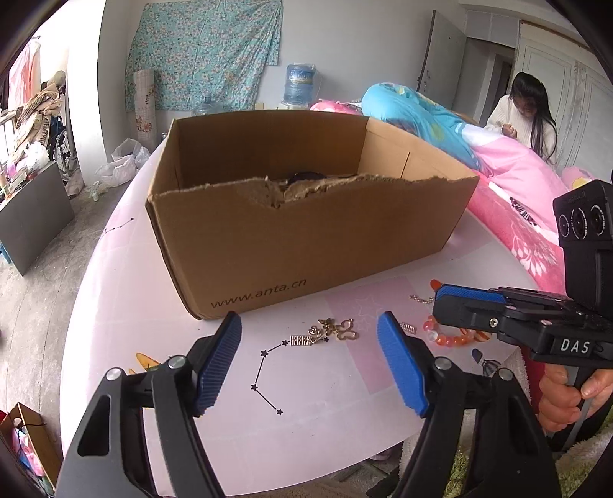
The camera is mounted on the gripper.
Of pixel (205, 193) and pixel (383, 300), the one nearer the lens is pixel (205, 193).
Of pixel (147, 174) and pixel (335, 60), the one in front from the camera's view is pixel (147, 174).
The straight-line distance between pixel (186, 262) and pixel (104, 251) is 0.183 m.
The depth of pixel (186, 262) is 0.123 m.
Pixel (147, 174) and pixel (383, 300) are 0.425 m apart.
